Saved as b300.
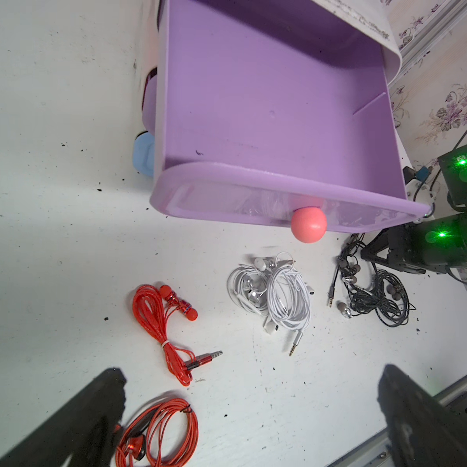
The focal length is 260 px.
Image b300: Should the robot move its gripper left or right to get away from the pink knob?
left

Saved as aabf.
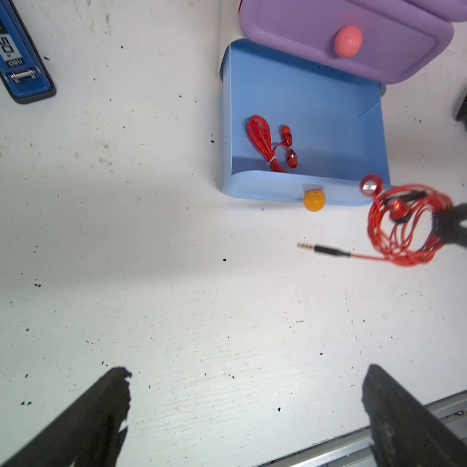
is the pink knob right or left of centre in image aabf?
right

